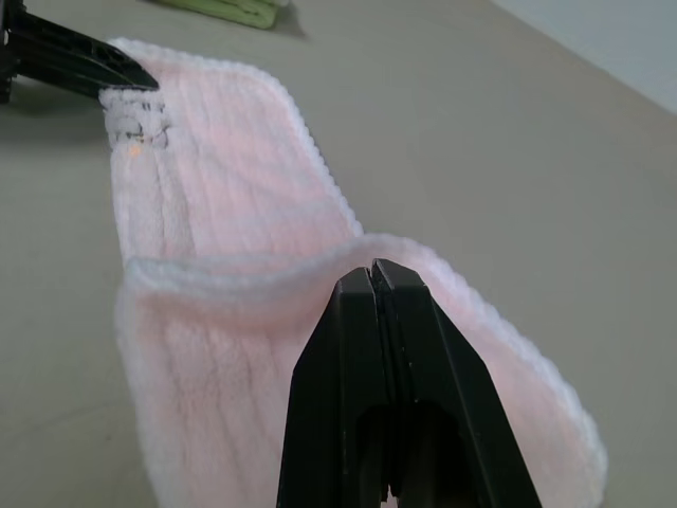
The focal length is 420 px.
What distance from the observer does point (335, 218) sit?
225 mm

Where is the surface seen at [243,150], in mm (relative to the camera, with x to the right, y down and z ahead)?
(-53, -61, 249)

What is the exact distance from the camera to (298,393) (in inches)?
2.41

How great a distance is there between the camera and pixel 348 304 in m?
0.073

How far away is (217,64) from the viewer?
0.308 metres

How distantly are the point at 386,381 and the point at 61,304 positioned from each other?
152 mm

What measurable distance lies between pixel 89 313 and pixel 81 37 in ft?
0.539

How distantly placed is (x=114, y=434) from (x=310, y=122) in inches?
9.27

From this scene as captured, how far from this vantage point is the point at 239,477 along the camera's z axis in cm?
12.1

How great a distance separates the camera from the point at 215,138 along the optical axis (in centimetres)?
25.1

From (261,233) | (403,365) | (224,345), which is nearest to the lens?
(403,365)

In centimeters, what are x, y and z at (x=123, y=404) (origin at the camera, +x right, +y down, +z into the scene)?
(-7.1, 5.1, 14.0)

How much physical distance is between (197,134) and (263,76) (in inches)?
3.71

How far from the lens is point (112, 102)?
0.800 ft

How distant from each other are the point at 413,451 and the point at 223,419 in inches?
3.35

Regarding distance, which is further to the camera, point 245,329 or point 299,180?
point 299,180

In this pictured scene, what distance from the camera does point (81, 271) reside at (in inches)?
6.89

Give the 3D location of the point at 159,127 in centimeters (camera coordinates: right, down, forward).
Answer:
(-10.1, -7.3, 24.3)

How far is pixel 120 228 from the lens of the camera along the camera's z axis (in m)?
0.195

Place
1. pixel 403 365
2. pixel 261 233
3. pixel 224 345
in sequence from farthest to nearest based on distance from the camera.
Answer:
1. pixel 261 233
2. pixel 224 345
3. pixel 403 365

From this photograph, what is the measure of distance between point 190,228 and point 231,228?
1.9 centimetres

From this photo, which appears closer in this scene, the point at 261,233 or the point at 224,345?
the point at 224,345

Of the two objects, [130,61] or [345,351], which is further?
[130,61]
